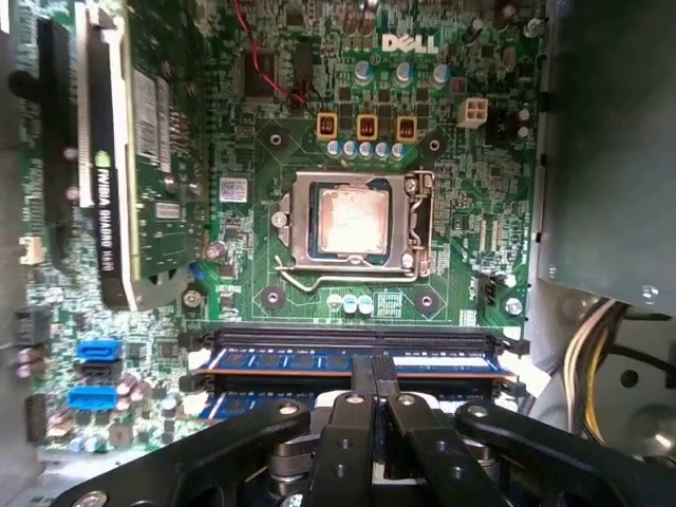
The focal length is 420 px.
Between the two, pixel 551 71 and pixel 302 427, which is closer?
pixel 302 427

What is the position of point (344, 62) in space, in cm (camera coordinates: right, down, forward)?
(0.3, -9.1, 19.4)

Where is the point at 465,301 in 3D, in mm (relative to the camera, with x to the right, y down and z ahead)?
(62, 21, 206)

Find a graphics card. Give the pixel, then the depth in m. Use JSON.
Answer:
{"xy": [116, 160], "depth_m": 0.127}

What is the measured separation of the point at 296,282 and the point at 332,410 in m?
0.09

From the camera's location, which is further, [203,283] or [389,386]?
[203,283]

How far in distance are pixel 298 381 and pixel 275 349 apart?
0.068 ft

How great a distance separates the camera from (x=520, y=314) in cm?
20.7

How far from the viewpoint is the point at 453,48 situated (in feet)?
0.64

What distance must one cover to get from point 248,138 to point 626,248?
0.16m

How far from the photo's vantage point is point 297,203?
0.20 m

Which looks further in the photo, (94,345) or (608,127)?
(94,345)

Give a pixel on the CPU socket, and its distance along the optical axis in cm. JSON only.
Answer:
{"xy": [349, 222], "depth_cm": 19.6}

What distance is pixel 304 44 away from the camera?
7.52 inches

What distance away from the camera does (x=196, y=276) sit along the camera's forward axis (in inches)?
7.95

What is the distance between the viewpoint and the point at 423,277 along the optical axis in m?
0.20

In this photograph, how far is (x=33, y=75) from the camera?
18.9 cm

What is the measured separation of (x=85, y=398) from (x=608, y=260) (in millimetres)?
244

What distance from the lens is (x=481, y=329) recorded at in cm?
20.6

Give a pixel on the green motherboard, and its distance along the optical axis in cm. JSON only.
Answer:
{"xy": [465, 232], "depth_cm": 20.3}
